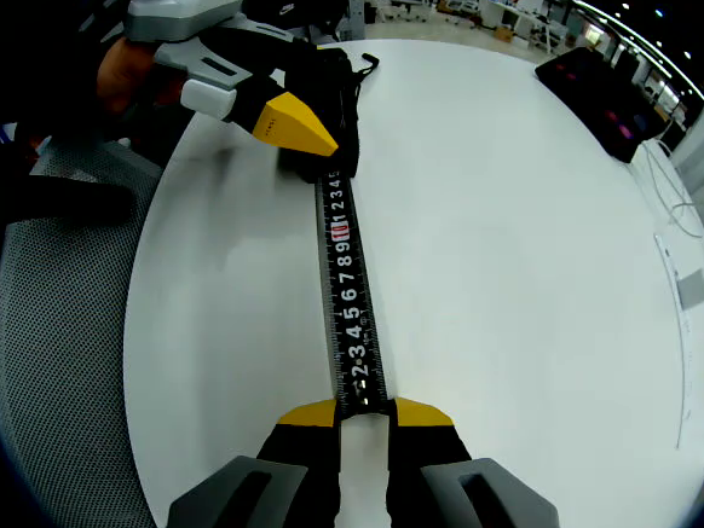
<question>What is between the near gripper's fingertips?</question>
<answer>The end of the black measuring tape is between the yellow-tipped fingers.</answer>
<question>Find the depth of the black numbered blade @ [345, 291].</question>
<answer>Around 129 mm.</answer>
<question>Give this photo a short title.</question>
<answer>Gripper pulling out a tape measure</answer>
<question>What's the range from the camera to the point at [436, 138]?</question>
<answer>Around 192 mm.</answer>
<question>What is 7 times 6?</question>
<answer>42</answer>
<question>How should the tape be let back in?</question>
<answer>Slowly, keeping hold of the end</answer>
